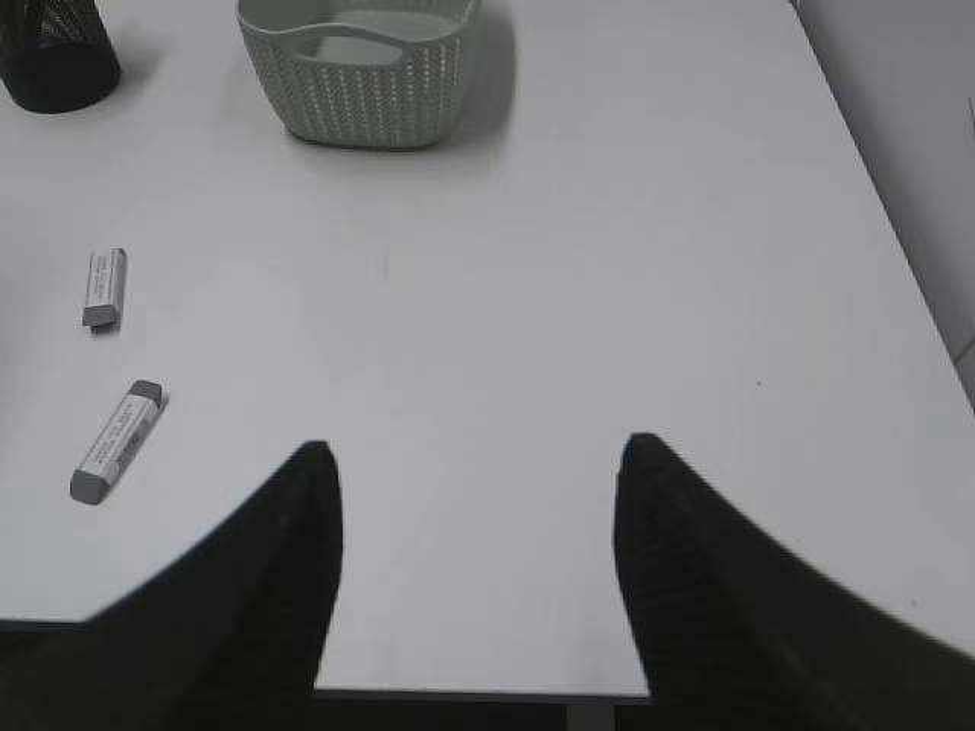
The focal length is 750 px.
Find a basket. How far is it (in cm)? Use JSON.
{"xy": [354, 72], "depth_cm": 46.0}
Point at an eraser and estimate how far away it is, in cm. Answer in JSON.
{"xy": [107, 267], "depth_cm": 43.2}
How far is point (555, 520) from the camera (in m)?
0.352
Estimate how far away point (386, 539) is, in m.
0.344
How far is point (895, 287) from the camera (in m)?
0.449
